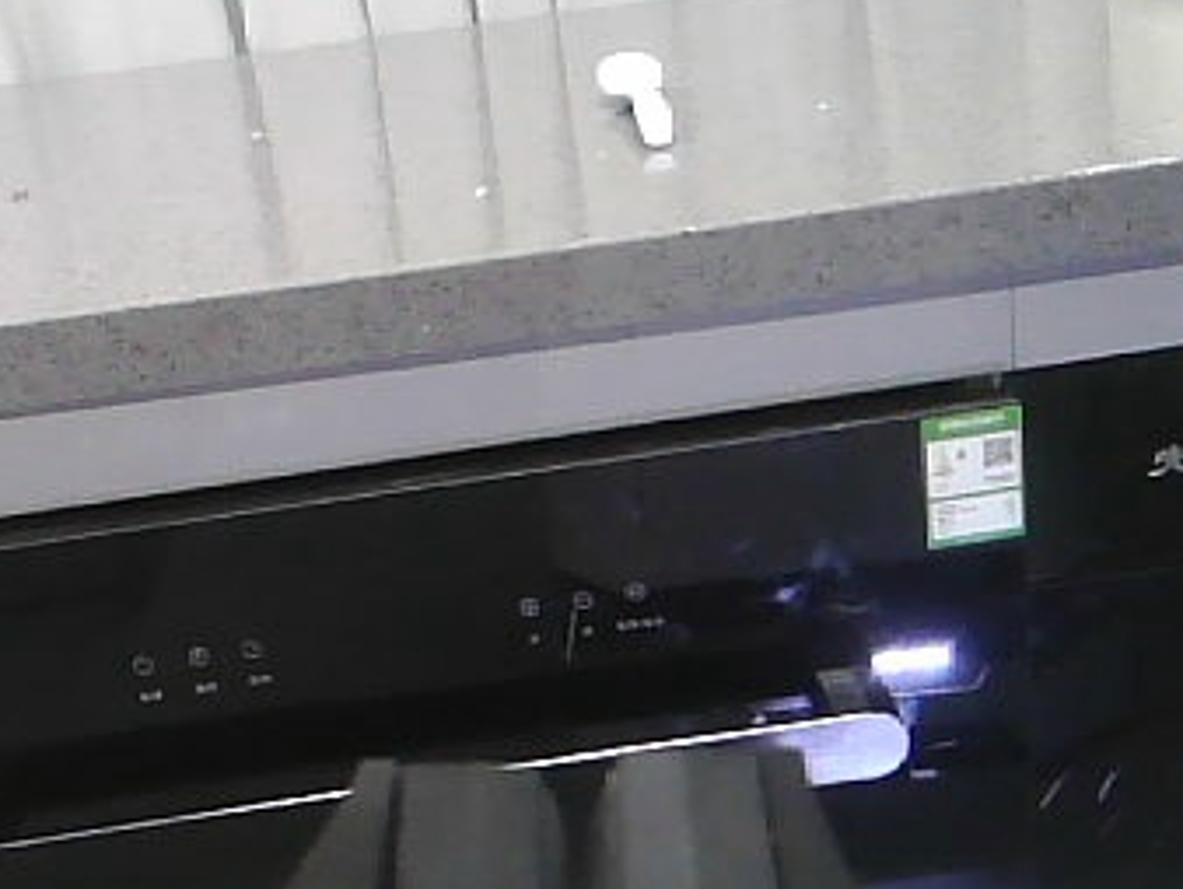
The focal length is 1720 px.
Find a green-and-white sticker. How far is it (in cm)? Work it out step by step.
Pixel: (978, 470)
Edges: (926, 478), (1024, 474)
Size in the image = √((1024 − 926)² + (478 − 474)²) = 98 px
Actual size ≈ 4.5 cm
Distance = focal length × actual size / size in the image = 1720 × 4.5 / 98 = 79.0 cm
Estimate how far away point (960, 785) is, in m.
0.85
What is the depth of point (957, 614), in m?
0.81
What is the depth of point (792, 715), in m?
0.79
